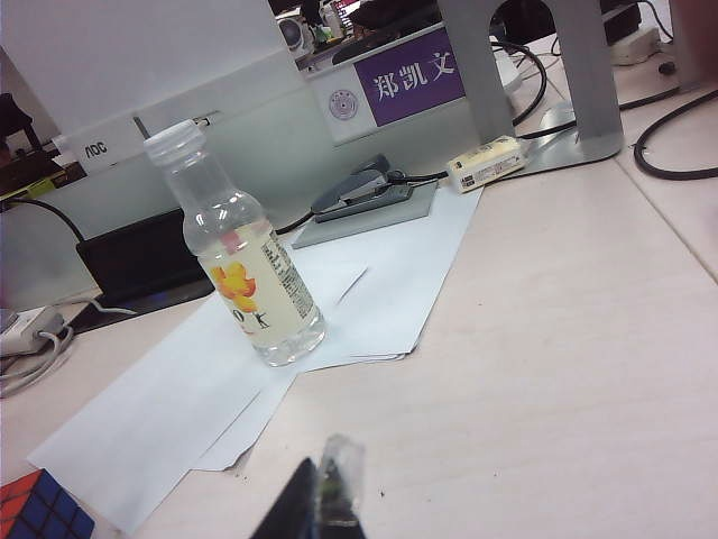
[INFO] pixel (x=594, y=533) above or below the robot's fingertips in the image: Below.
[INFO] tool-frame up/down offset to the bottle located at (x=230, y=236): Down: 9.5 cm.
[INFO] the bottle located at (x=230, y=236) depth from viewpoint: 37.6 cm.
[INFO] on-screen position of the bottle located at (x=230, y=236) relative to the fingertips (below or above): Above.
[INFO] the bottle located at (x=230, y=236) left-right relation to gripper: Left.
